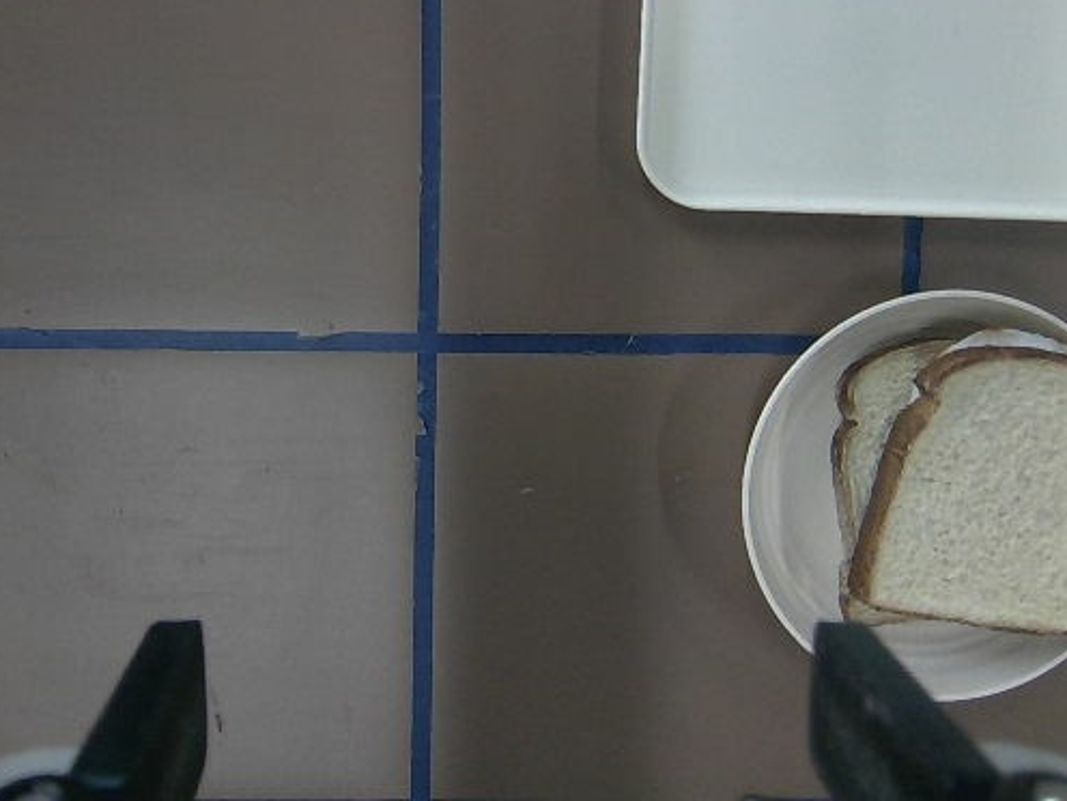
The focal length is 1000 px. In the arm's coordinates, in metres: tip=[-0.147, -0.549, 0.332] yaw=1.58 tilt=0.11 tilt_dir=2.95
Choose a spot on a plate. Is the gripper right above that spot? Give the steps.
Plate: pixel (960, 662)
Where the gripper would land: (440, 397)
Gap right in the picture ~ 0.255 m
Gap up in the picture ~ -0.136 m
Picture right, in the arm's axes = (cos(yaw), sin(yaw)) = (cos(1.58), sin(1.58)) = (-0.009, 1.000)
Picture up, in the arm's axes = (-sin(yaw), cos(yaw)) = (-1.000, -0.009)
Move = gap right * picture right + gap up * picture up = 0.255 * (-0.009, 1.000) + (-0.136) * (-1.000, -0.009) = (0.134, 0.256) m
Goal = tip + move = (-0.147, -0.549) + (0.134, 0.256) = (-0.013, -0.293) m
Distance to move = sqrt(0.134**2 + 0.256**2) = 0.289 m
Lined up (within 0.02 m)? 0.289 >= 0.02, so no
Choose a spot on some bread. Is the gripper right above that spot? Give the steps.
Bread: pixel (984, 526)
Where the gripper would land: (440, 397)
Gap right in the picture ~ 0.252 m
Gap up in the picture ~ -0.062 m
Picture right, in the arm's axes = (cos(yaw), sin(yaw)) = (cos(1.58), sin(1.58)) = (-0.009, 1.000)
Picture up, in the arm's axes = (-sin(yaw), cos(yaw)) = (-1.000, -0.009)
Move = gap right * picture right + gap up * picture up = 0.252 * (-0.009, 1.000) + (-0.062) * (-1.000, -0.009) = (0.060, 0.253) m
Goal = tip + move = (-0.147, -0.549) + (0.060, 0.253) = (-0.087, -0.296) m
Distance to move = sqrt(0.060**2 + 0.253**2) = 0.260 m
Lined up (within 0.02 m)? 0.260 >= 0.02, so no
